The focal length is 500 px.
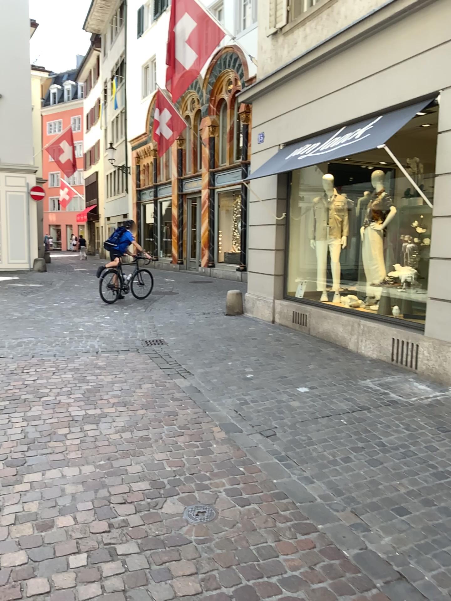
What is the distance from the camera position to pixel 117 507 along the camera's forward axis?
269 cm

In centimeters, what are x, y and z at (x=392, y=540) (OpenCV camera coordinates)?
(83, 122, 253)

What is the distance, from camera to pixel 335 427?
12.8 ft

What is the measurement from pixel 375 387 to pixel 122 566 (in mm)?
3198

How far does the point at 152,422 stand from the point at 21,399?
1.27 m

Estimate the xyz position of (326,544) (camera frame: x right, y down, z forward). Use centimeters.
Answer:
(49, 121, 248)

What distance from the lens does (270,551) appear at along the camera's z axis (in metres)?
2.39

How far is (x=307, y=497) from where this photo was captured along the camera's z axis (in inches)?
115

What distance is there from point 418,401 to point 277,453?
1636mm

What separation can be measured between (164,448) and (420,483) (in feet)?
5.47

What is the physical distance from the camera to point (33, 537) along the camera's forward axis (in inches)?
94.9

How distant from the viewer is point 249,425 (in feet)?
13.0

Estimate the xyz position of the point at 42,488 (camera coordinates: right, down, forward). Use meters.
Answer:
(-1.05, 1.08, 2.87)

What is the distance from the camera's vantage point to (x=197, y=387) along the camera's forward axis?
4.88 m

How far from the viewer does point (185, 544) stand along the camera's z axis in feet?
7.86

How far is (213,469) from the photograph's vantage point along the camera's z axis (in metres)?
3.20
